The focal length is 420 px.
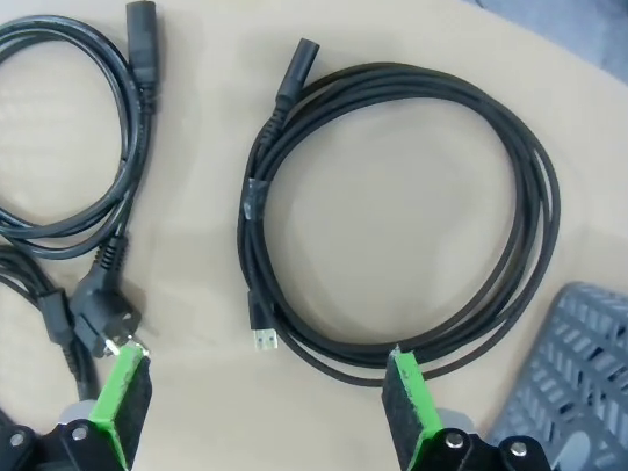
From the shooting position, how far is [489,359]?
0.781 ft

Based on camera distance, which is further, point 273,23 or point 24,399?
point 24,399

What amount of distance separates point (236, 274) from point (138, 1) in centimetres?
15.6

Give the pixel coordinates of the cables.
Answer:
(539, 207)

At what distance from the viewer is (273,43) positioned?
202mm

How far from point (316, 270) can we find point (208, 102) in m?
0.11

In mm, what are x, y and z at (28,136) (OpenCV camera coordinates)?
(-174, -62, 211)

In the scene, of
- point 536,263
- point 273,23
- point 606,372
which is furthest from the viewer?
point 536,263

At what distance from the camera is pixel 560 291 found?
22.9cm

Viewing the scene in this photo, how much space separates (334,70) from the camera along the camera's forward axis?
0.674ft

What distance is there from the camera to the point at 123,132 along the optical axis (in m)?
0.20

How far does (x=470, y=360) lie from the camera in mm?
233

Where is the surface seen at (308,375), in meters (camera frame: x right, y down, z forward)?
(-0.003, 0.082, 0.240)

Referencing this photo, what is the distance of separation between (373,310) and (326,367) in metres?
0.04

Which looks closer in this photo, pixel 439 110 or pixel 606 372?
pixel 606 372

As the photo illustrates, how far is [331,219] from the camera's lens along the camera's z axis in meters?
0.22

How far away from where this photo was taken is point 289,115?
0.679 feet

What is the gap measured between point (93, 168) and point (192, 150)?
6.1 centimetres
